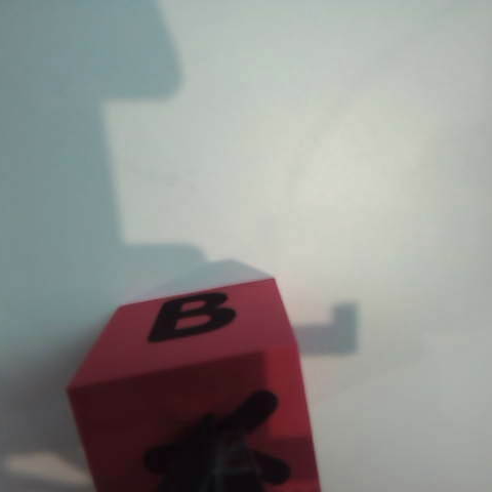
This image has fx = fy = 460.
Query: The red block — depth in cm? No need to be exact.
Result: I'd say 11 cm.
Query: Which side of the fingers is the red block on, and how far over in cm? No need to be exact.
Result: 1 cm left, roughly.
